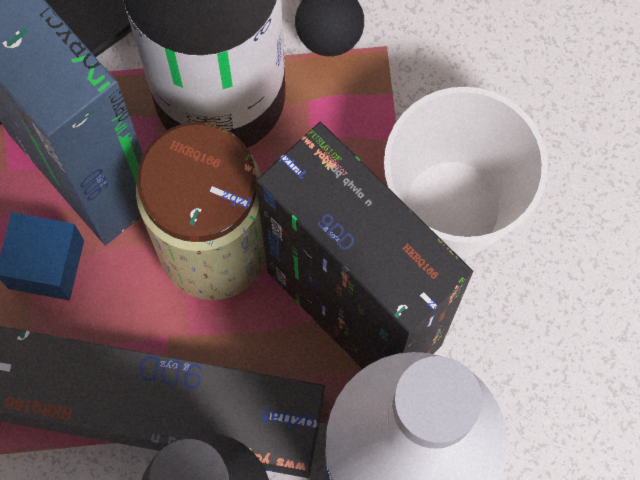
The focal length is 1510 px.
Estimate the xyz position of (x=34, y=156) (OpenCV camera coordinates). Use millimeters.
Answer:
(-153, -45, 811)

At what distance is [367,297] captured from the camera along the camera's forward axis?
66.7cm

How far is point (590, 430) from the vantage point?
822 millimetres

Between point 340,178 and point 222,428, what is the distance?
6.93 inches

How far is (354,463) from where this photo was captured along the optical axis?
0.61 metres

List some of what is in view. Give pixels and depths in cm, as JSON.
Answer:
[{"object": "bottle", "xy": [415, 423], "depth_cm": 51.8}, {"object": "cup", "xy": [467, 165], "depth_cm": 85.3}]

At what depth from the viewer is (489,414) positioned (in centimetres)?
61.5

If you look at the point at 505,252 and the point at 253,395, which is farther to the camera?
the point at 505,252

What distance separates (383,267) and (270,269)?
17.2 centimetres

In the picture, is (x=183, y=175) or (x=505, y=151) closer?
(x=183, y=175)

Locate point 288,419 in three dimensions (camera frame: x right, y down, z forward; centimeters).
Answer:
(-1.6, 9.3, 78.1)

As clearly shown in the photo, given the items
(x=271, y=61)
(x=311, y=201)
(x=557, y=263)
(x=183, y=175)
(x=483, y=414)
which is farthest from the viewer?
(x=557, y=263)

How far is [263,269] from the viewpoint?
2.761 ft

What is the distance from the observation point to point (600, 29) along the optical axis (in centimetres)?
88.2

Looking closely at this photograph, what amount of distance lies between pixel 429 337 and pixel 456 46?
0.21 meters

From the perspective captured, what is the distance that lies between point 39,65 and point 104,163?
8.2 cm

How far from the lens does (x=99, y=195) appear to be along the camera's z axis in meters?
0.77

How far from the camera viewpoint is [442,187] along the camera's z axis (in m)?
0.85
